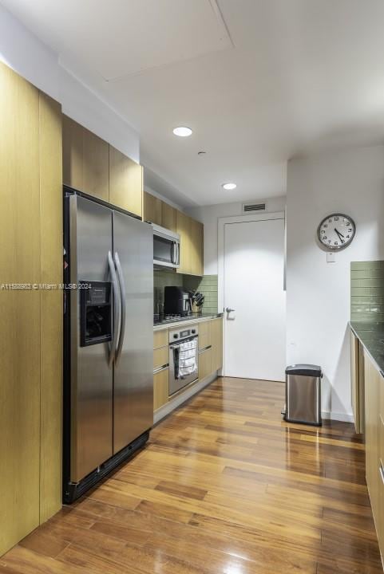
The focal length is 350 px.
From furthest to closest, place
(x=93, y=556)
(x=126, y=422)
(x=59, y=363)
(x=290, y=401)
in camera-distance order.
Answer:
(x=290, y=401) → (x=126, y=422) → (x=59, y=363) → (x=93, y=556)

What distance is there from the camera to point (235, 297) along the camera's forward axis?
5027 millimetres

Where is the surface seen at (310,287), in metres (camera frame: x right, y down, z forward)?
(1.16, 0.00, 3.46)

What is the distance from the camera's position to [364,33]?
1816 mm

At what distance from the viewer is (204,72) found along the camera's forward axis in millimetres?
2143

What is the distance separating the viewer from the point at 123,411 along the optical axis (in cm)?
235

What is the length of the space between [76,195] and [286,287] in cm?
232

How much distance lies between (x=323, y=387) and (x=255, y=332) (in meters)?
1.60

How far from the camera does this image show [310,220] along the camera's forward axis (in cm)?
345

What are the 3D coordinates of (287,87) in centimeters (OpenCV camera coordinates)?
(62, -131, 229)

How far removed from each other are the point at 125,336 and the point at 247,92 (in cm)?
184

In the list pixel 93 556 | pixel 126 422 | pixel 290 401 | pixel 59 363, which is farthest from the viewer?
pixel 290 401

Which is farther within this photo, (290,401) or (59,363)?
(290,401)

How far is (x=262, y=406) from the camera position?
12.0 feet

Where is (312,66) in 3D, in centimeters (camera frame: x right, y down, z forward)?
(71, -131, 208)

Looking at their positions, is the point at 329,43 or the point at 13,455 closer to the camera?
the point at 13,455

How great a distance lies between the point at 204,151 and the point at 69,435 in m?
2.66

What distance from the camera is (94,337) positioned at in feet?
6.80

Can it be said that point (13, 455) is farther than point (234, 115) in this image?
No

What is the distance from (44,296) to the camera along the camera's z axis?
69.1 inches

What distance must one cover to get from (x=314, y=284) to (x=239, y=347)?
6.04ft

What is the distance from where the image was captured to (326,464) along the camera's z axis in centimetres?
241

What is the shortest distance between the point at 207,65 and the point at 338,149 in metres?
1.78
